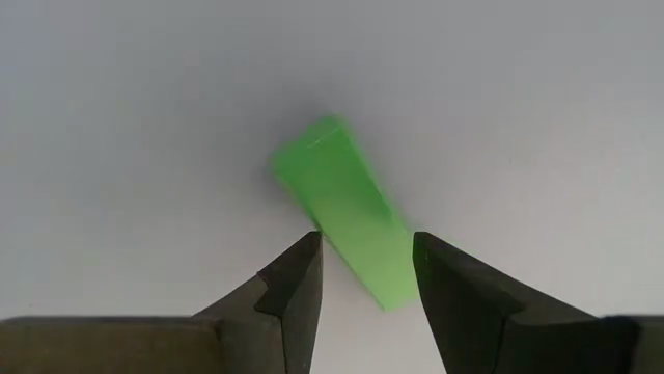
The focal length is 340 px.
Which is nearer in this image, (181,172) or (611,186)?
(181,172)

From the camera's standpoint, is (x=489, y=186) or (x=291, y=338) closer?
(x=291, y=338)

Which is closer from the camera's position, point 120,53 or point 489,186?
point 120,53

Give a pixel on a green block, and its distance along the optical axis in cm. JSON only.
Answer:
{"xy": [348, 213], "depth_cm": 10.7}

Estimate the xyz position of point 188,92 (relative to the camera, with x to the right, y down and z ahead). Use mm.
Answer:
(-37, -25, 85)

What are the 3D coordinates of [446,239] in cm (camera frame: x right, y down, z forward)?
(4.1, 1.8, 12.4)

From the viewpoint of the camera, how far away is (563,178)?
0.421ft

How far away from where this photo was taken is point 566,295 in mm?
165

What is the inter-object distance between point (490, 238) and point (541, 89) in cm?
5.6

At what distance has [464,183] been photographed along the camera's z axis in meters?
0.115

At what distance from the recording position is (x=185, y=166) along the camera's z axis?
92 millimetres

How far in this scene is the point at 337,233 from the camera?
0.108 meters

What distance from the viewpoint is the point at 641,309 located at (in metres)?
0.192

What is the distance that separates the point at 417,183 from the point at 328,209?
1.20 inches

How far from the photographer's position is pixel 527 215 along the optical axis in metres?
0.131

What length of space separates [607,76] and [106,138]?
15.5 centimetres

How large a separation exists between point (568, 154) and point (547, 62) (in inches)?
1.50

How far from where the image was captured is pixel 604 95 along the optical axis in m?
0.117
